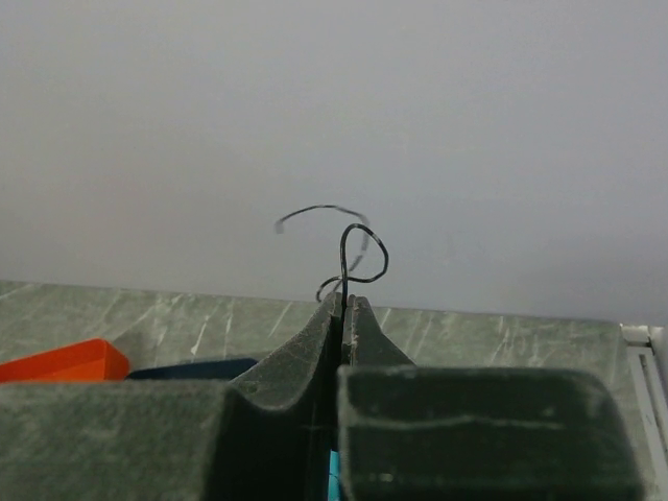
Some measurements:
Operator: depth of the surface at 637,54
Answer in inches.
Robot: Approximately 12.8 in.
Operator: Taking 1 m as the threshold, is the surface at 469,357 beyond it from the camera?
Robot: No.
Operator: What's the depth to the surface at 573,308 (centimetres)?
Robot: Approximately 60.0 cm.
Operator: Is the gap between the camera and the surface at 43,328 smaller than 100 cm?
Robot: Yes.
